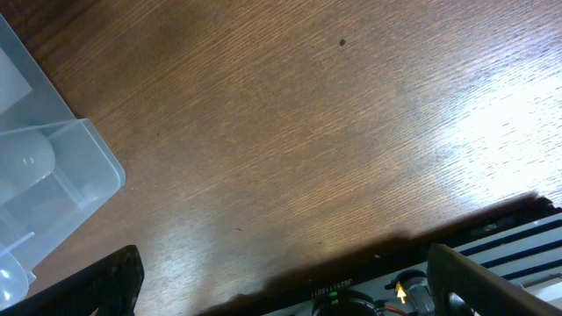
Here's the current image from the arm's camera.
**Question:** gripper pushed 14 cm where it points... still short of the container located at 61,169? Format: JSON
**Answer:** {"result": true}

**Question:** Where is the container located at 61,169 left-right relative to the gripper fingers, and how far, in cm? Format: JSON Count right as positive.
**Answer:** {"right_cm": -22.4}

